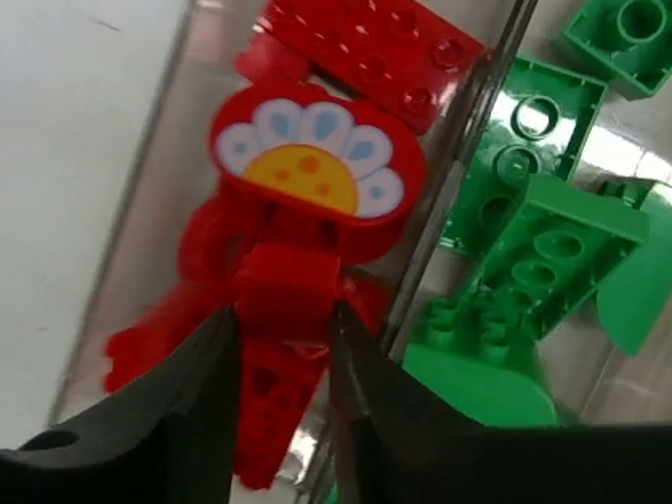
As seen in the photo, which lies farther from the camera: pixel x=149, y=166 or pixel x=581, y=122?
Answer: Pixel x=149, y=166
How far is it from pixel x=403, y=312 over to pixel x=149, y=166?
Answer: Around 0.106 m
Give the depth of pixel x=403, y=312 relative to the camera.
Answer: Around 0.211 m
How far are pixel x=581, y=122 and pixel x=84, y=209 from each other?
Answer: Around 0.176 m
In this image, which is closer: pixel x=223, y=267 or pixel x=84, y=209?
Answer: Pixel x=223, y=267
